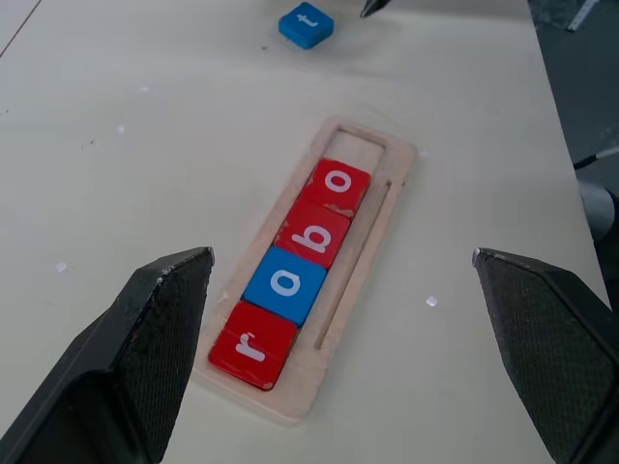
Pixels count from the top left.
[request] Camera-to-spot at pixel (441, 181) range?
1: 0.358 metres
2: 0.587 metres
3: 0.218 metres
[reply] 3: 0.218 metres
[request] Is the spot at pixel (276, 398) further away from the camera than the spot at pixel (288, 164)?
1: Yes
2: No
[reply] 2: No
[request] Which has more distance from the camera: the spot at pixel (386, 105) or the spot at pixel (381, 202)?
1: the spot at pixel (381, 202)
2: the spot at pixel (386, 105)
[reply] 2: the spot at pixel (386, 105)
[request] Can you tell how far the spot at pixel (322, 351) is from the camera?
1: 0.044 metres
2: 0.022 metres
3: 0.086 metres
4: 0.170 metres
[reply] 4: 0.170 metres
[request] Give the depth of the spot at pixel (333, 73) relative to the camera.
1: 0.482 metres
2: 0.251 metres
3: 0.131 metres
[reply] 2: 0.251 metres
